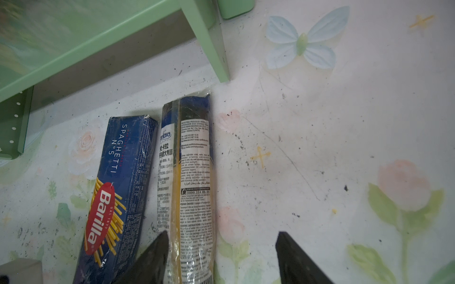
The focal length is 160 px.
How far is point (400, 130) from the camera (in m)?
0.165
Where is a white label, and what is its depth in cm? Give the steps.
Pixel: (196, 239)
Edges: (180, 201), (210, 201)
Size in the image = 210 - 180 = 30 px
Actual size ~ 3.4 cm
Distance from the camera = focal length * actual size / size in the image = 160 * 3.4 / 30 = 18.1 cm
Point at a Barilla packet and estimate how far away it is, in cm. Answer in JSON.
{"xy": [114, 222], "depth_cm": 21.1}
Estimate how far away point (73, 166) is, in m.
0.300
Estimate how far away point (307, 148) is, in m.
0.188
